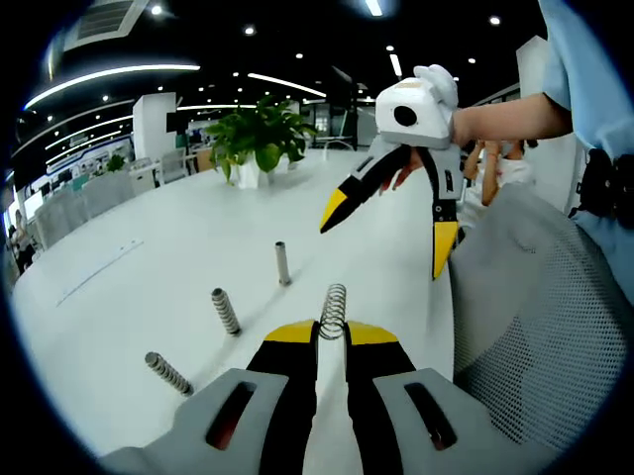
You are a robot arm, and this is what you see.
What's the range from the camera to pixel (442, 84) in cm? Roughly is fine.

Somewhere near 13 cm.

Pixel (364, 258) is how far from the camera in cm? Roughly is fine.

Roughly 31 cm from the viewpoint.

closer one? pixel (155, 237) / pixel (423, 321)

Pixel (423, 321) sits closer.

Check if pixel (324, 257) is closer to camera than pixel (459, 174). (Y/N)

N

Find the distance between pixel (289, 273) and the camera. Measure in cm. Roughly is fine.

Pixel (289, 273) sits about 28 cm away.

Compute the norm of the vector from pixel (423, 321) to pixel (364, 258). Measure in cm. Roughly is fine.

My estimate is 13 cm.

